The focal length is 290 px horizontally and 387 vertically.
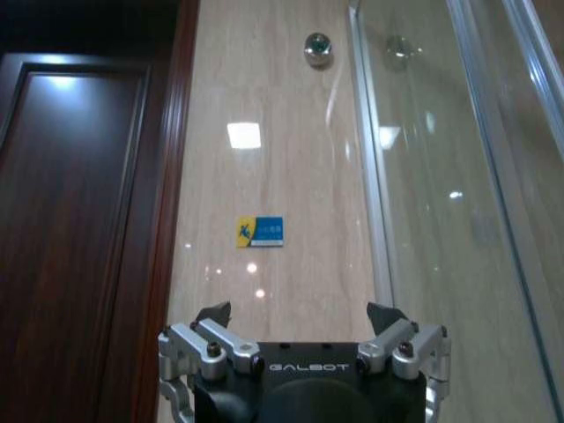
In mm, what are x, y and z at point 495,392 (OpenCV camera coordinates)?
(326, 204, 429)

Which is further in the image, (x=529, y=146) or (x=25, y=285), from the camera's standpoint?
(x=25, y=285)

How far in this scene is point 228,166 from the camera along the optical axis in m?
0.872

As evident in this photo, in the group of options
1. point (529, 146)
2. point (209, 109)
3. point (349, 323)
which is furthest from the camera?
point (209, 109)

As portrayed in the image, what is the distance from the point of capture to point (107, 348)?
31.74 inches

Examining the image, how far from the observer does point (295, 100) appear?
93.4cm

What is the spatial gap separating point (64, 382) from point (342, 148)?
938 millimetres

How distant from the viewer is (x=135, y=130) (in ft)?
3.303

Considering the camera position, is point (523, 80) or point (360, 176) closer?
point (523, 80)

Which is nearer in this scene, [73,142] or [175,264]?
[175,264]

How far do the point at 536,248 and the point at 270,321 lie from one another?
55.4cm

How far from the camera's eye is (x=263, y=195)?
85.3cm

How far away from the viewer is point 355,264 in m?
0.793

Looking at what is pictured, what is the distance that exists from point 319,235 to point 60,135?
36.43 inches

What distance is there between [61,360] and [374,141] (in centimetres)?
102.6

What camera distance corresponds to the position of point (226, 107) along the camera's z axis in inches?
36.27

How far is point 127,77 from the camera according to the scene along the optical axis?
1076 millimetres

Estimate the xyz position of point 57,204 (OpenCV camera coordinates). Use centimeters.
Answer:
(-72.1, -2.1, 92.2)

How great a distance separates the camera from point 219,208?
849mm

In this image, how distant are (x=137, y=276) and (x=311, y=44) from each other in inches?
31.13

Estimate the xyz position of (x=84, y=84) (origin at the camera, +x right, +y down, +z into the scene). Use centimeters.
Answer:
(-73.3, -36.1, 106.4)

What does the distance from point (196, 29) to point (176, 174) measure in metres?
0.434

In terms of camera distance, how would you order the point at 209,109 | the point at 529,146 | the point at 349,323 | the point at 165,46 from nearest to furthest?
1. the point at 529,146
2. the point at 349,323
3. the point at 209,109
4. the point at 165,46
